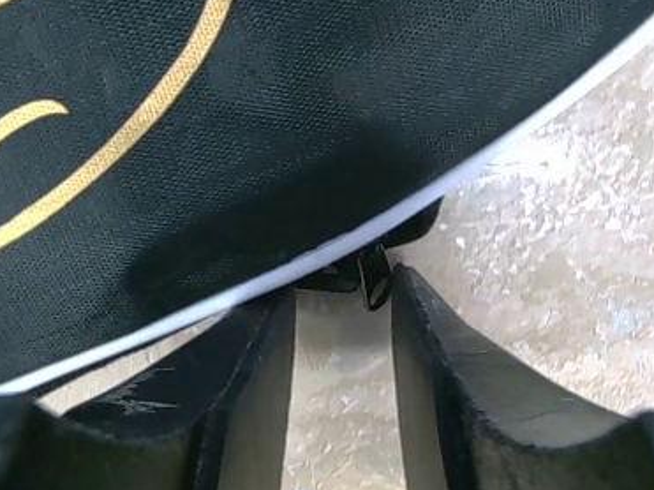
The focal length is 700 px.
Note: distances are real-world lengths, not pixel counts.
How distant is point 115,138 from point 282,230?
0.113 feet

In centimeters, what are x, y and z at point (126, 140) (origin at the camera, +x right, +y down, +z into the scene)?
(-3.6, -1.9, 12.5)

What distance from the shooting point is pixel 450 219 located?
0.479ft

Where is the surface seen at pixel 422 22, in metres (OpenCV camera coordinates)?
(0.016, -0.038, 0.115)

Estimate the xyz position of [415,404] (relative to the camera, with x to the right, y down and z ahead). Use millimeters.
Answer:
(12, 22, 96)

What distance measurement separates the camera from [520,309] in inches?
6.11

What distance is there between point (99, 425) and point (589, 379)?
4.96 inches

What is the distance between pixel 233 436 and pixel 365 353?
8.8cm

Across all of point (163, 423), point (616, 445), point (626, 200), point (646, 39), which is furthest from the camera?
point (626, 200)

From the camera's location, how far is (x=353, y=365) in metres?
0.162

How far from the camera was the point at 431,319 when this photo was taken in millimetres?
109

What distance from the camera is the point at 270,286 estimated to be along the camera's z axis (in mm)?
126

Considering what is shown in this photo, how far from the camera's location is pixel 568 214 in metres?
0.145

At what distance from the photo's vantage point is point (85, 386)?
0.541ft

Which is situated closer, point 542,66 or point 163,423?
point 163,423

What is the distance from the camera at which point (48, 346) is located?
0.455 feet

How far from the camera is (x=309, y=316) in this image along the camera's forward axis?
0.157 meters

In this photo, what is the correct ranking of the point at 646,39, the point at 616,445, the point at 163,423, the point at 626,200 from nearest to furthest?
the point at 616,445
the point at 163,423
the point at 646,39
the point at 626,200

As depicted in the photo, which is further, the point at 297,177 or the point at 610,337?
the point at 610,337

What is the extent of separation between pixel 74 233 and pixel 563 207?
0.321 feet

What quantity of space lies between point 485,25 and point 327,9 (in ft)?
0.089

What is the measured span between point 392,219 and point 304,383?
0.183ft

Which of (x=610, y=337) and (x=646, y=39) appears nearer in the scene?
(x=646, y=39)
